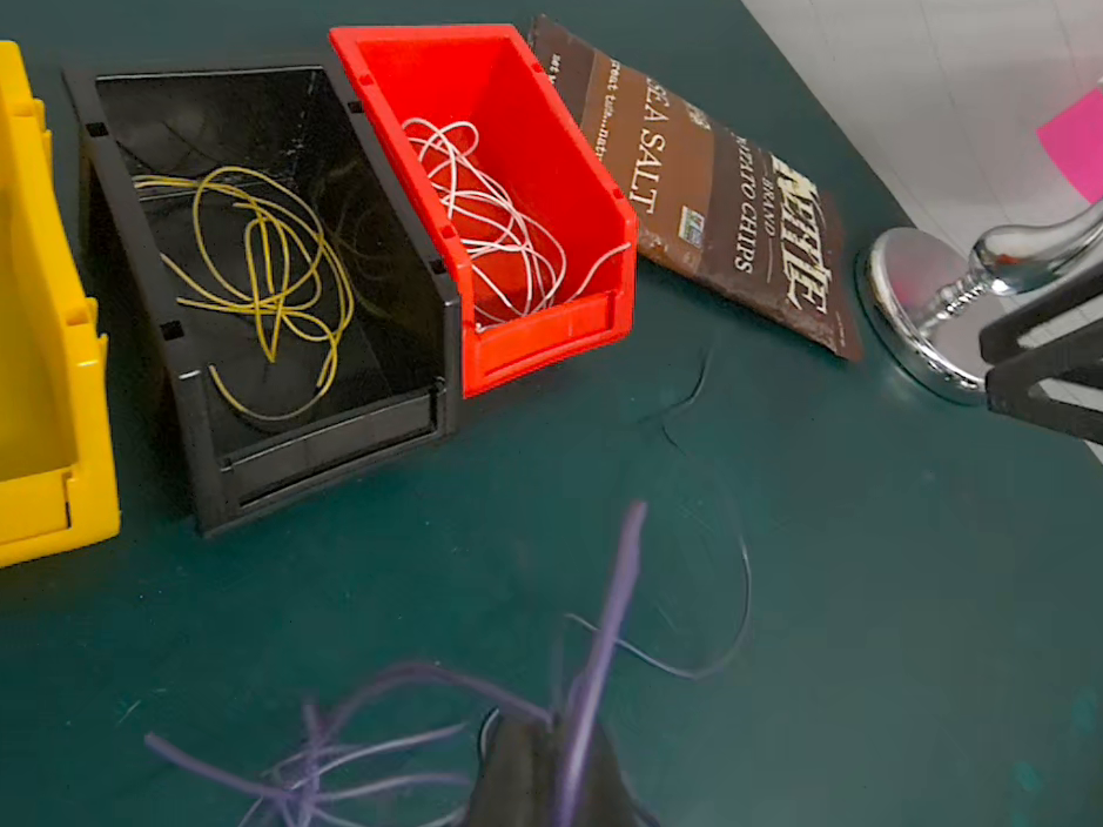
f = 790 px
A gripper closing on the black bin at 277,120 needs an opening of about 12.0 cm.
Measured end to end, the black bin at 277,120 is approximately 18.2 cm.
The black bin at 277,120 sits 39.4 cm from the camera.
